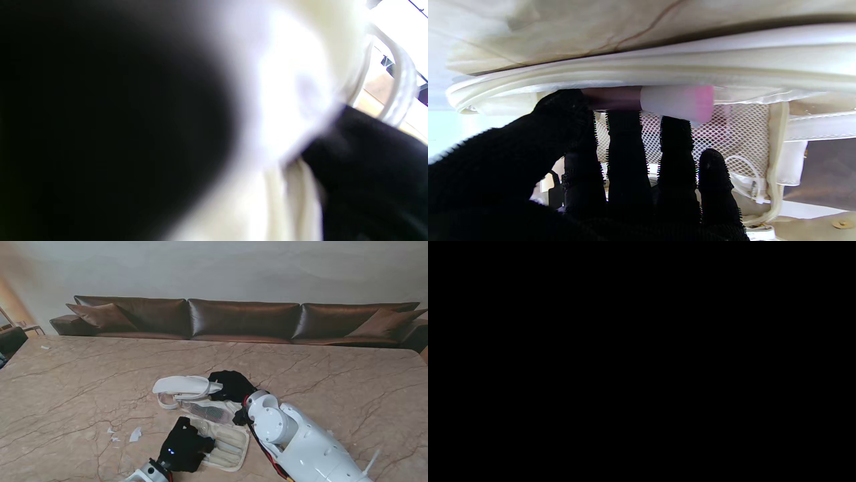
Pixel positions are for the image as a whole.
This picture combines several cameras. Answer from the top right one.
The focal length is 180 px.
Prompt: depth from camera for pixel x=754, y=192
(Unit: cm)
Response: around 15.7 cm

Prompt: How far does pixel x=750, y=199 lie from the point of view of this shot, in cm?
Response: around 15.9 cm

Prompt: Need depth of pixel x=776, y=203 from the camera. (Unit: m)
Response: around 0.152 m

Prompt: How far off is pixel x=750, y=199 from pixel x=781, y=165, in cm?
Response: around 3.9 cm

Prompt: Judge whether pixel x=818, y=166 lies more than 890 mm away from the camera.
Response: no

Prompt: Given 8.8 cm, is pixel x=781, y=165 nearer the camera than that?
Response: no

